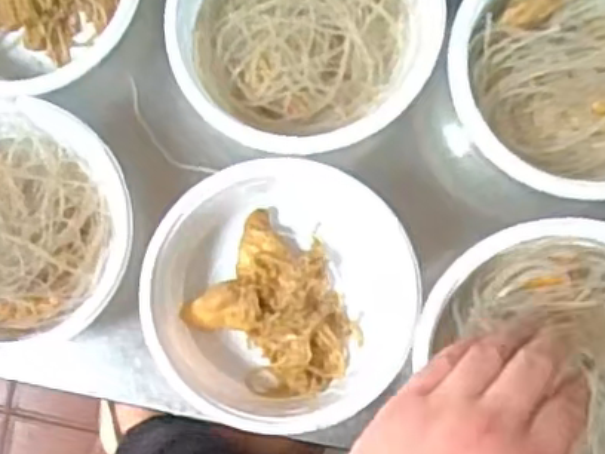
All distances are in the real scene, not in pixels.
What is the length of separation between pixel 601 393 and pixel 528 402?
4.67 inches

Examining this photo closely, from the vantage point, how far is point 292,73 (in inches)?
23.51

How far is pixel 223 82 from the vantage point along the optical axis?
60.4cm

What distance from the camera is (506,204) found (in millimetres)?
667

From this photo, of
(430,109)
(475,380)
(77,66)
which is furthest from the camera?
(430,109)

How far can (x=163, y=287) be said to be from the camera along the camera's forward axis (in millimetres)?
564

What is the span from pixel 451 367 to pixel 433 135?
21.5cm

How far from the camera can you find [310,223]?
2.021ft

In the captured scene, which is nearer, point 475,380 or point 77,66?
point 475,380

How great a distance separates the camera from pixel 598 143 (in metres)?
0.62

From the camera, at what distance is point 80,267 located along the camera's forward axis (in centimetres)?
57.7

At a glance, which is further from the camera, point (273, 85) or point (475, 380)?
point (273, 85)

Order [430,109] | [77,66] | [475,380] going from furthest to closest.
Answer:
[430,109] > [77,66] > [475,380]

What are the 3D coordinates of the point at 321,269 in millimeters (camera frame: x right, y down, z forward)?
(10, 29, 598)

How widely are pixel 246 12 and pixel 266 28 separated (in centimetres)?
1.8

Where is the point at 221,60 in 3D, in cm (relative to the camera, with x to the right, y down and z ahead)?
(-5.8, -11.5, 61.0)

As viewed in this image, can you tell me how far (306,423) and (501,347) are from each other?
13.4 centimetres

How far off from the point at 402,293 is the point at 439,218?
2.90 inches

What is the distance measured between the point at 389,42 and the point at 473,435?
27.6cm

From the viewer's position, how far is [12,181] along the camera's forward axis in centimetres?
57.6

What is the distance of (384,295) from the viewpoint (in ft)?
2.02

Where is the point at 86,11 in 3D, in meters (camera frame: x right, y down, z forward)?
(-0.156, -0.156, 0.617)

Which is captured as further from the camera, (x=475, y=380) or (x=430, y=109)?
(x=430, y=109)
